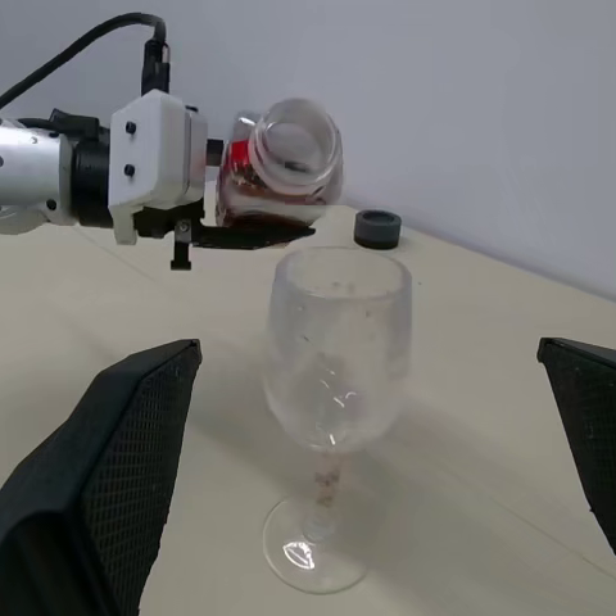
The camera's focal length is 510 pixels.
Prompt: Would you mind estimating how wide the drink near 252,193 is? Answer in a sentence.
Response: The drink near 252,193 has a width of 5.9 cm.

